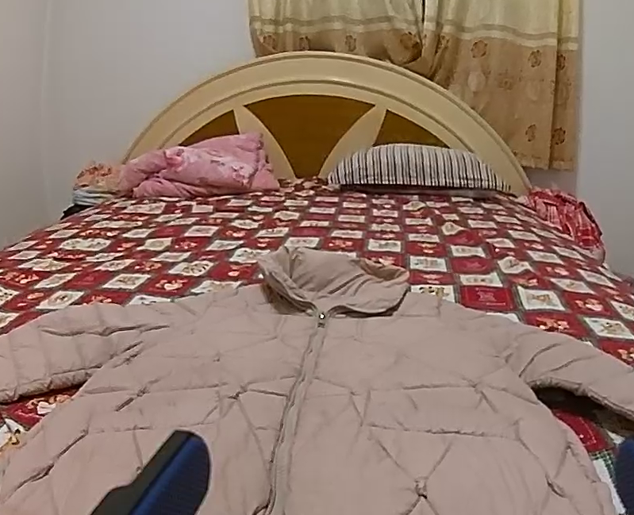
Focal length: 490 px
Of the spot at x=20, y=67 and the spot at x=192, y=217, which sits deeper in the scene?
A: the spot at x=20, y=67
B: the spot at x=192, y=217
A
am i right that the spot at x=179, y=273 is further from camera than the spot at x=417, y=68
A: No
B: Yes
A
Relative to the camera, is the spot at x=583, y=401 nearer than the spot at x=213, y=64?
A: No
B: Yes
B
